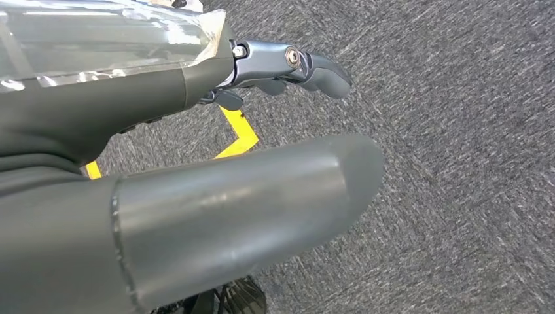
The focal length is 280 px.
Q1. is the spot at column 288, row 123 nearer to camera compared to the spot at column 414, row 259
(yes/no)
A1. No.

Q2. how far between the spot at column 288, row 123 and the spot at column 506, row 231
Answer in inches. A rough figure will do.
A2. Around 17 in.

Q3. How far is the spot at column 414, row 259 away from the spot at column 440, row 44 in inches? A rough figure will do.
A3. 16 in

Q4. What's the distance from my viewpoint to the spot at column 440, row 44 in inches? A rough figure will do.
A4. It's about 20 in away.

